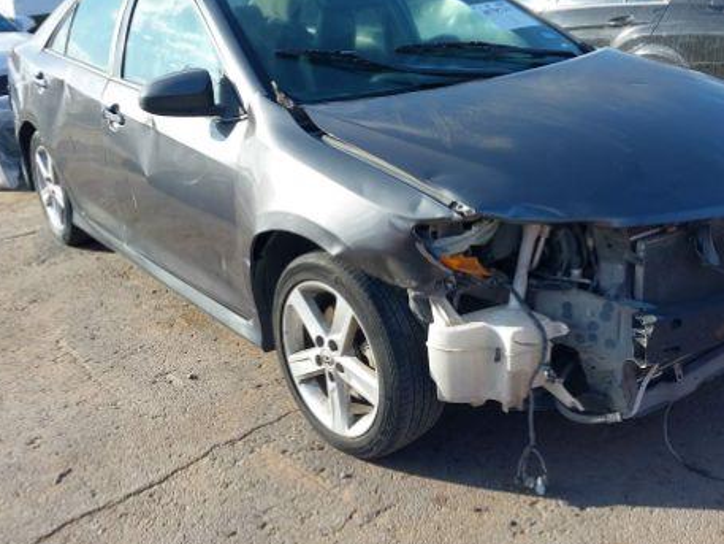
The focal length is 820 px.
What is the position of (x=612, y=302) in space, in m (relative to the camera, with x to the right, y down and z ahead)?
(0.72, 0.09, 2.34)

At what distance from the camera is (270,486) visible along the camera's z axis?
2860 millimetres

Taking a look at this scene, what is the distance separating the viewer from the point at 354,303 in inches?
103

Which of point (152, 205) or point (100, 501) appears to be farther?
point (152, 205)

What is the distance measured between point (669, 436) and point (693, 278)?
71 cm

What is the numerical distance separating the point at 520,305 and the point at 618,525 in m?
0.76

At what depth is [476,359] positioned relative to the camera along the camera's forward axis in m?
2.35

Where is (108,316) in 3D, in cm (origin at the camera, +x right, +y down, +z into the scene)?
(-131, 23, 439)

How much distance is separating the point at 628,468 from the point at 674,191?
0.97m

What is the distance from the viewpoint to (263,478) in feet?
9.54

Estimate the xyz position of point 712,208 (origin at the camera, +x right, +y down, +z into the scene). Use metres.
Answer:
(1.06, -0.19, 2.42)

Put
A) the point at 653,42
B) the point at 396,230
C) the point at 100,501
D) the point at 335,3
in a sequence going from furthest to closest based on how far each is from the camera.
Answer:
the point at 653,42, the point at 335,3, the point at 100,501, the point at 396,230

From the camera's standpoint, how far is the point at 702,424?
2.95 metres

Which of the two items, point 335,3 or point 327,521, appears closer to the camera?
point 327,521

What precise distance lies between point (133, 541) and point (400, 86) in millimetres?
1847

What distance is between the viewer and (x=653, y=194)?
239 centimetres

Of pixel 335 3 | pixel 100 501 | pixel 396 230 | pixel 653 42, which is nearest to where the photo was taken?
pixel 396 230

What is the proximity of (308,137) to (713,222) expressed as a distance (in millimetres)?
1350

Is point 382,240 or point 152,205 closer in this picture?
point 382,240

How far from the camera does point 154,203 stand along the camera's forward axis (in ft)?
12.0

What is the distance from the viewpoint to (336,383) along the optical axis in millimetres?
2897

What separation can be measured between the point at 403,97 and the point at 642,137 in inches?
35.0

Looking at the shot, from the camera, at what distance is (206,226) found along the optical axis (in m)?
3.29
